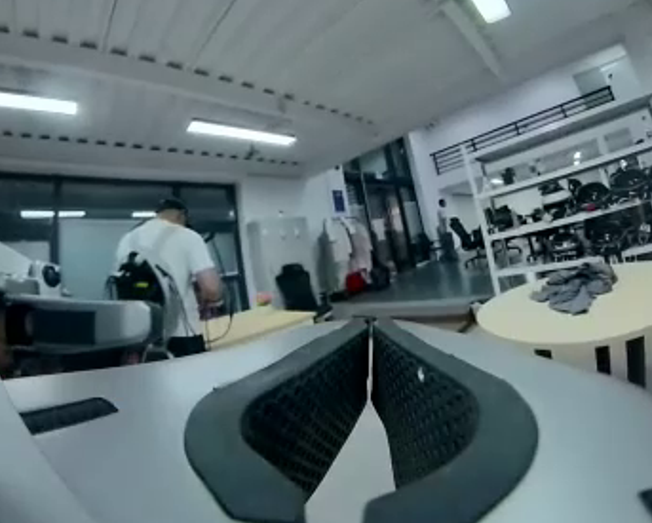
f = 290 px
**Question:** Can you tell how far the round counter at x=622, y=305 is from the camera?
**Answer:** 731 mm

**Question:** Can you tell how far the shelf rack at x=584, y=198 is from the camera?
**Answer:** 1864 mm

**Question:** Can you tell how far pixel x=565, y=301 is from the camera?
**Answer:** 988 mm

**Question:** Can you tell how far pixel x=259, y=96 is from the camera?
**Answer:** 2534 mm

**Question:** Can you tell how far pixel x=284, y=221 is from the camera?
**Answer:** 4460 mm

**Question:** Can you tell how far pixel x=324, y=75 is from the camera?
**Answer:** 2412 mm

